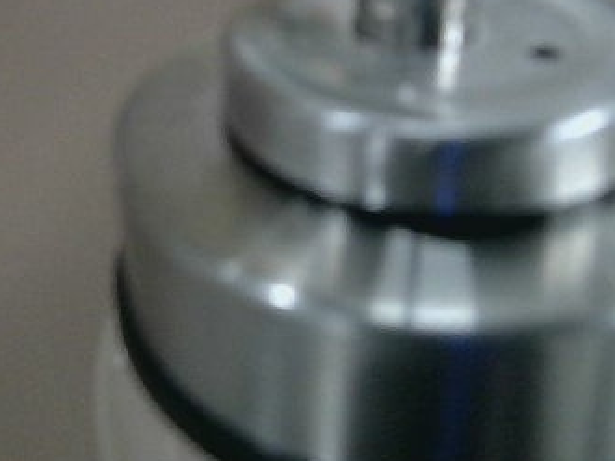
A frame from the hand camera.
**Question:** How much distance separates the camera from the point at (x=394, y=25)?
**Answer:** That's 235 millimeters.

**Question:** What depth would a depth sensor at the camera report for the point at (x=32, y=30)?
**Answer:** The camera is 323 millimeters from the point at (x=32, y=30).

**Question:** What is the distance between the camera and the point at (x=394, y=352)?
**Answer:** Close to 204 millimeters.

